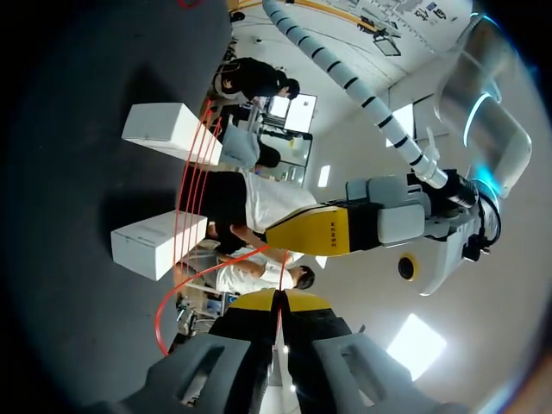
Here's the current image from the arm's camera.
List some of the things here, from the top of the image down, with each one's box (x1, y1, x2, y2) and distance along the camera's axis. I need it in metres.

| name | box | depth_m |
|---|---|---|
| computer monitor | [284, 94, 317, 133] | 2.292 |
| white box | [122, 103, 222, 165] | 0.201 |
| white box | [111, 211, 207, 280] | 0.222 |

